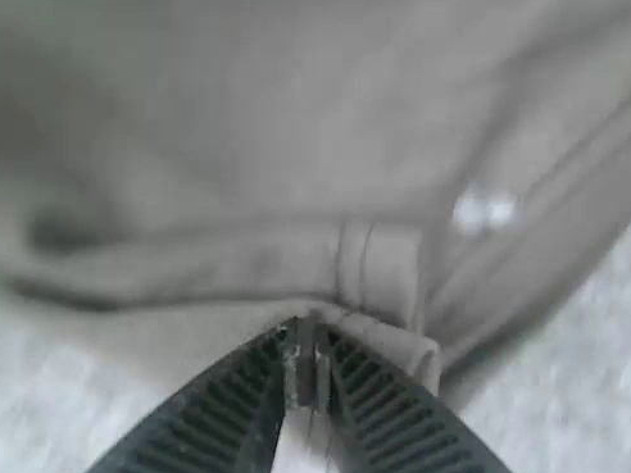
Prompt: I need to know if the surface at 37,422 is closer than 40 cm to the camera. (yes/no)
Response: Yes.

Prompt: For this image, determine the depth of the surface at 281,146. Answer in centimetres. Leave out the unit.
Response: 15.1

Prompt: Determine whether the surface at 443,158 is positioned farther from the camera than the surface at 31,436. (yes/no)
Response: No.

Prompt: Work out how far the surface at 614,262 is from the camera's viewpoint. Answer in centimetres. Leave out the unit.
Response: 17.4

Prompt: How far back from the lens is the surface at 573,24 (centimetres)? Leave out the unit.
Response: 14.2

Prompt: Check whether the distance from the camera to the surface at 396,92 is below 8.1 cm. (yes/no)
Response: No.

